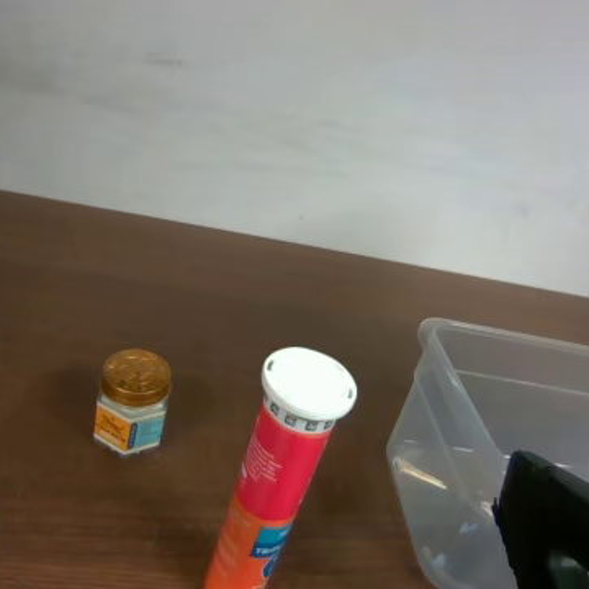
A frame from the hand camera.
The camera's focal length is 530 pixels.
(1) Viewed from the camera, which direction does the white cap at (306, 382) move if it trades places with the small gold-lidded jar at (136, 370): left or right?
Solution: Left
(2) Starting from the centre of the picture, which direction leads toward the small gold-lidded jar at (136, 370), left or right?
Solution: Left
(3) Suppose scene points in front of the lens get negative z values. Which object's z is the minimum of the two, the white cap at (306, 382) or the small gold-lidded jar at (136, 370)?
Solution: The small gold-lidded jar
(4) If a sensor reports each object's distance from the lens in meters, which reading would be lower, the small gold-lidded jar at (136, 370) or the white cap at (306, 382)?
Solution: The white cap
